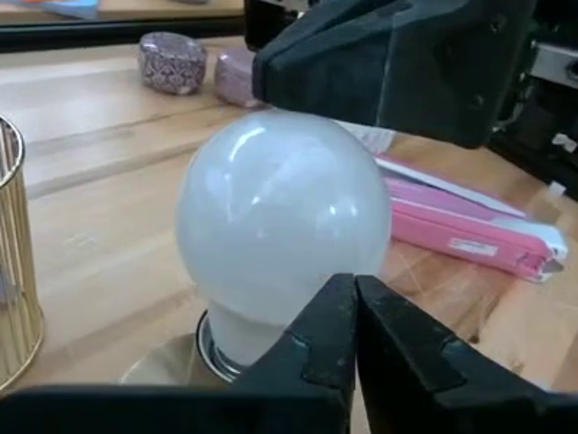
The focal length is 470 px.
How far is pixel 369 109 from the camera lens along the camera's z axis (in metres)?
0.13

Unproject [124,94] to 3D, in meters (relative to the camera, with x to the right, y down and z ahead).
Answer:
(-0.145, -0.108, 0.413)

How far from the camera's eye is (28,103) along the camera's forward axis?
364 millimetres

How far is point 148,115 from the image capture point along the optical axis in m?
0.40

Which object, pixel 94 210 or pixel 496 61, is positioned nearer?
pixel 496 61

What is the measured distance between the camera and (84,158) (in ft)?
1.08

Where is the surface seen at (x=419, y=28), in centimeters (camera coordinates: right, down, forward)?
(3.4, -4.9, 12.1)

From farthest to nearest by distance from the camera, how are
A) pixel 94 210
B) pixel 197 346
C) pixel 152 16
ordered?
pixel 152 16 → pixel 94 210 → pixel 197 346

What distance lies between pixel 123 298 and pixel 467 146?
0.19m

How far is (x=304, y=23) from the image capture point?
4.79 inches

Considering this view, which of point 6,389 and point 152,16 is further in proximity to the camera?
point 152,16

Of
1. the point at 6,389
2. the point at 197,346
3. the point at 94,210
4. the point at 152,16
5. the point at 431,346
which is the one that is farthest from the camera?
the point at 152,16

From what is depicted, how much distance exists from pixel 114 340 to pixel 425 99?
18.3 centimetres

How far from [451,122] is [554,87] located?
3.2 cm

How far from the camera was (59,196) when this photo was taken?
29.6 cm

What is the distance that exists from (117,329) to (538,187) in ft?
1.47

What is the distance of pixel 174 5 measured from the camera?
1.992 ft

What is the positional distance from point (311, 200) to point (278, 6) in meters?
0.12

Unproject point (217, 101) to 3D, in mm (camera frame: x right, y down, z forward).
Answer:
(-68, -110, 449)

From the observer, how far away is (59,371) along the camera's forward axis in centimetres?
21.1

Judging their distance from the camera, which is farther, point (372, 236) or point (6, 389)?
point (6, 389)

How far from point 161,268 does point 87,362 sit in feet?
0.23

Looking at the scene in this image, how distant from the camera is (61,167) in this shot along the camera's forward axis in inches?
12.48
